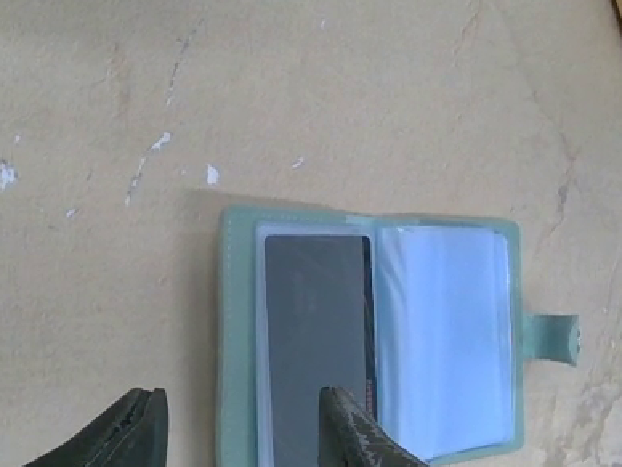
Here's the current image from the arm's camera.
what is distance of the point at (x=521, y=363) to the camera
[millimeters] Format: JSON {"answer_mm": 316}
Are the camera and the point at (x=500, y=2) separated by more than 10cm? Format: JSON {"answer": true}
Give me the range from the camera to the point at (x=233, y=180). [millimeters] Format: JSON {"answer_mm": 256}
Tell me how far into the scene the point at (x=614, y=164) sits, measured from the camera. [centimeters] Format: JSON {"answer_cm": 37}
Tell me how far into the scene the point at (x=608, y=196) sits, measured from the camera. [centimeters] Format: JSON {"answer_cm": 37}
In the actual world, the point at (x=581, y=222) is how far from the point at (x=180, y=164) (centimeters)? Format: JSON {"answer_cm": 21}
